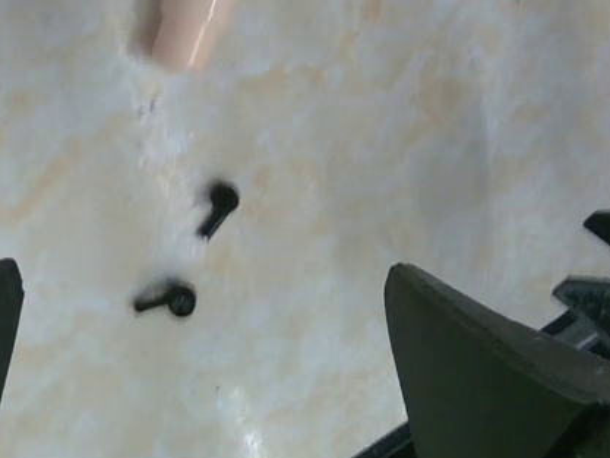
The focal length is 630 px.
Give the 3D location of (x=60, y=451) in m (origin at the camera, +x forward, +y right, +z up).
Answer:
(0.305, -0.122, -0.111)

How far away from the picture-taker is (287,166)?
1.119ft

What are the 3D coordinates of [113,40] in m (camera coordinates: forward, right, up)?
(0.267, -0.085, 0.084)

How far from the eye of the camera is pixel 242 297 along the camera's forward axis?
34.6 centimetres

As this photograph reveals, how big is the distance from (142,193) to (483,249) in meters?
0.256

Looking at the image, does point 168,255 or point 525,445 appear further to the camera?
point 168,255

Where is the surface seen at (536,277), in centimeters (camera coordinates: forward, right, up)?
(50.0, 16.5, -3.5)

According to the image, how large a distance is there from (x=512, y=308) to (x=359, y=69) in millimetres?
234

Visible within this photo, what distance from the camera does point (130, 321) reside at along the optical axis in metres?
0.309

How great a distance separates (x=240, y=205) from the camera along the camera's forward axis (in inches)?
12.97

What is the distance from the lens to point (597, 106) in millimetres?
489

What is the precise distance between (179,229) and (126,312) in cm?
4.9

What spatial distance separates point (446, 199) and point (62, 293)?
0.249m

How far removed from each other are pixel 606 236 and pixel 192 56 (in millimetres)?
244

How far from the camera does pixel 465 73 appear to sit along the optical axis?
0.402 meters

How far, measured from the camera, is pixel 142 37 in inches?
10.81

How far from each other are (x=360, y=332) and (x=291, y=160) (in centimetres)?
12.7

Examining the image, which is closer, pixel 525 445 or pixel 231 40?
pixel 525 445

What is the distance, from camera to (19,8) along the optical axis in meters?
0.240

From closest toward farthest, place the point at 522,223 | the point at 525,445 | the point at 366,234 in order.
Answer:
1. the point at 525,445
2. the point at 366,234
3. the point at 522,223

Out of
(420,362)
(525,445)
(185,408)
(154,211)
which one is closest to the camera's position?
(525,445)

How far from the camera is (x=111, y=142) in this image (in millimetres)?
279

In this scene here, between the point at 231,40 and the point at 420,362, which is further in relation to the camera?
the point at 231,40
